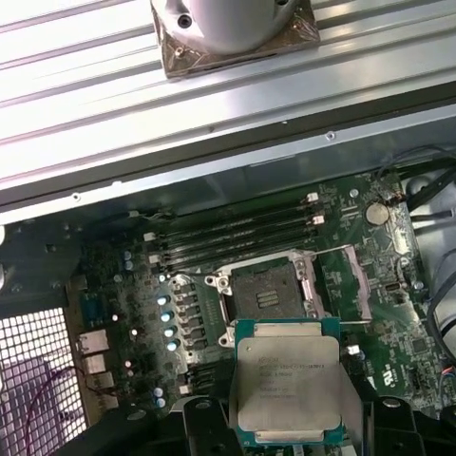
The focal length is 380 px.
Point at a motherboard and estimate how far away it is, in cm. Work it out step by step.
Position in the image: (176, 325)
Opposite edges: (80, 289), (427, 294)
Span in the image = √((427 − 80)² + (294 − 289)²) = 347 px
Real span ≈ 30.7 cm
Distance = focal length × real span / span in the image = 380 × 30.7 / 347 = 33.6 cm
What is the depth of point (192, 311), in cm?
33.4
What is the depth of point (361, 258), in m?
0.340
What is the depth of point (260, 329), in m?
0.162
